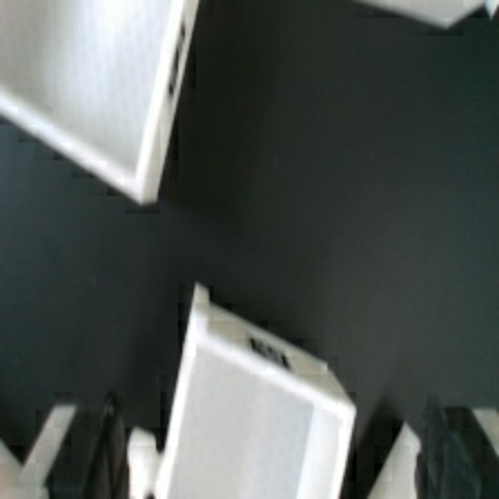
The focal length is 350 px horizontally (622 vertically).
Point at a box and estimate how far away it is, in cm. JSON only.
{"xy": [255, 415], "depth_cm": 20.7}
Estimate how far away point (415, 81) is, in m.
0.215
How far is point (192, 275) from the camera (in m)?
0.202
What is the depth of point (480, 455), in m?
0.072
